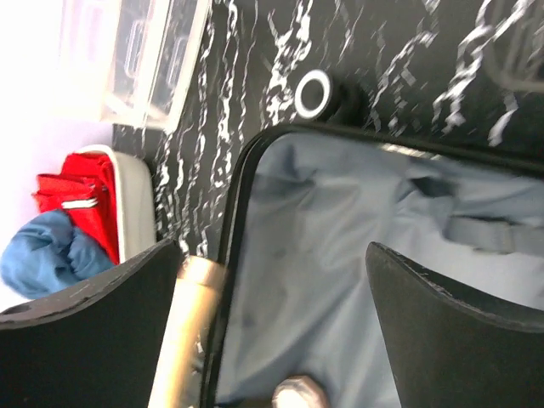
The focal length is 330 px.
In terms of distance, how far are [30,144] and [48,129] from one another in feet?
0.152

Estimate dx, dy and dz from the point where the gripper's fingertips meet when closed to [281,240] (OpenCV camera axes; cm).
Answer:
(0.9, 1.8, 22.8)

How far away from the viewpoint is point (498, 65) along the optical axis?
275mm

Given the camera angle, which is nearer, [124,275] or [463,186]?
[124,275]

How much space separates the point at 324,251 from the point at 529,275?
18.5 cm

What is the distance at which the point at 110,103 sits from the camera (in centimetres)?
49.6

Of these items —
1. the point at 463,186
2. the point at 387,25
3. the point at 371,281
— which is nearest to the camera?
the point at 371,281

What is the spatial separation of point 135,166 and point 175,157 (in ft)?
0.291

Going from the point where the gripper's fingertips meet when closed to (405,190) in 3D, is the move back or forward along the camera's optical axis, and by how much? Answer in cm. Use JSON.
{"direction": "forward", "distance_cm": 15.4}

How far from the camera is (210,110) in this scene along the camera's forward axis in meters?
0.527

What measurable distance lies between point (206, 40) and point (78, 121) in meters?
0.412

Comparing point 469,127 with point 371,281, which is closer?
point 371,281

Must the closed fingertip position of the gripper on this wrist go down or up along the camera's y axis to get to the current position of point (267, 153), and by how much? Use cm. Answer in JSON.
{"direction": "up", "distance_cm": 7.1}

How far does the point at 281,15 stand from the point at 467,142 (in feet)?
0.915

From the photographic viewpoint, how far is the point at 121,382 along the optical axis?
9.4 centimetres

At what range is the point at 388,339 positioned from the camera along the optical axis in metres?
0.123

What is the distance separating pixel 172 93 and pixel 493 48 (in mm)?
449

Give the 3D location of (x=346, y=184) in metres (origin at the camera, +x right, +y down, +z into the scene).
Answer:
(0.075, -0.024, 0.351)

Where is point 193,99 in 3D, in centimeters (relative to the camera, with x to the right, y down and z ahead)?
(-13.7, -18.1, 55.4)

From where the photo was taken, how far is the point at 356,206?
35.0 cm

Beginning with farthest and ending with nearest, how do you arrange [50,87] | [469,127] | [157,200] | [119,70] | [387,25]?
[157,200] > [119,70] > [50,87] > [387,25] > [469,127]

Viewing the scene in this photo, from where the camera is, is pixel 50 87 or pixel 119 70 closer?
pixel 50 87

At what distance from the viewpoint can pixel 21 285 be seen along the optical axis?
23.18 inches

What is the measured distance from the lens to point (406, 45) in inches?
12.70

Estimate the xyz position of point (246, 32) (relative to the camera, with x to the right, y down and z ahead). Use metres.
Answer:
(-0.041, -0.246, 0.464)

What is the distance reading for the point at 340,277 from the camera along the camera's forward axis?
371mm

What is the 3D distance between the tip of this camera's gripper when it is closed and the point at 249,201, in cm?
19.0
